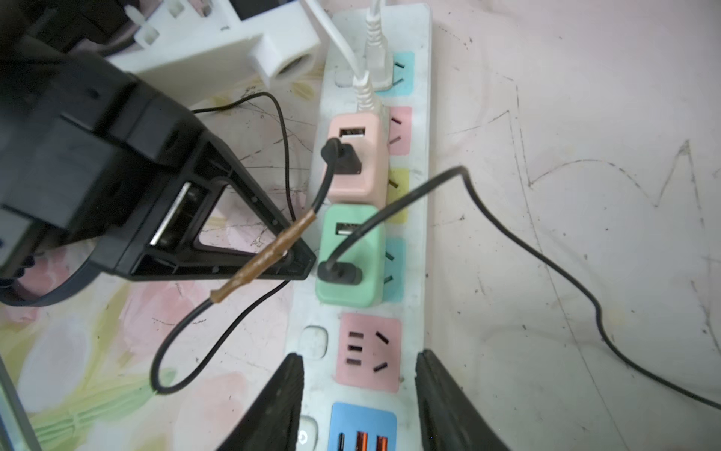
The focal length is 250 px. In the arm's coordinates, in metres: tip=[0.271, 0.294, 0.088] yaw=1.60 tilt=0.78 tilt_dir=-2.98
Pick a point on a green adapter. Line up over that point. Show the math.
Green adapter: pixel (346, 217)
Going straight down, the gripper lands at: (368, 349)
Error right in the image ≈ -0.005 m
Error up in the image ≈ 0.055 m
Image right, in the arm's axes = (cos(yaw), sin(yaw)) = (cos(1.60), sin(1.60)) = (-0.029, 1.000)
Image up, in the arm's axes = (-sin(yaw), cos(yaw)) = (-1.000, -0.029)
Move = error right * image right + error up * image up = -0.005 * (-0.029, 1.000) + 0.055 * (-1.000, -0.029) = (-0.055, -0.007) m
Target = tip + move = (0.271, 0.294) + (-0.055, -0.007) = (0.216, 0.287) m
Length of the move = sqrt((-0.055)^2 + (-0.007)^2) = 0.055 m
Lined up already (within 0.02 m)? 0.055 >= 0.02, so no
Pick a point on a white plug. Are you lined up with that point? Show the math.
White plug: pixel (379, 58)
Going straight down, the gripper lands at: (368, 349)
Error right in the image ≈ 0.010 m
Error up in the image ≈ 0.160 m
Image right, in the arm's axes = (cos(yaw), sin(yaw)) = (cos(1.60), sin(1.60)) = (-0.029, 1.000)
Image up, in the arm's axes = (-sin(yaw), cos(yaw)) = (-1.000, -0.029)
Move = error right * image right + error up * image up = 0.010 * (-0.029, 1.000) + 0.160 * (-1.000, -0.029) = (-0.160, 0.005) m
Target = tip + move = (0.271, 0.294) + (-0.160, 0.005) = (0.111, 0.299) m
Length of the move = sqrt((-0.160)^2 + 0.005^2) = 0.160 m
Lined up (within 0.02 m)? 0.160 >= 0.02, so no
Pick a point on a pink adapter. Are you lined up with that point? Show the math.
Pink adapter: pixel (356, 129)
Going straight down, the gripper lands at: (368, 349)
Error right in the image ≈ -0.001 m
Error up in the image ≈ 0.098 m
Image right, in the arm's axes = (cos(yaw), sin(yaw)) = (cos(1.60), sin(1.60)) = (-0.029, 1.000)
Image up, in the arm's axes = (-sin(yaw), cos(yaw)) = (-1.000, -0.029)
Move = error right * image right + error up * image up = -0.001 * (-0.029, 1.000) + 0.098 * (-1.000, -0.029) = (-0.098, -0.004) m
Target = tip + move = (0.271, 0.294) + (-0.098, -0.004) = (0.173, 0.290) m
Length of the move = sqrt((-0.098)^2 + (-0.004)^2) = 0.098 m
Lined up (within 0.02 m)? 0.098 >= 0.02, so no
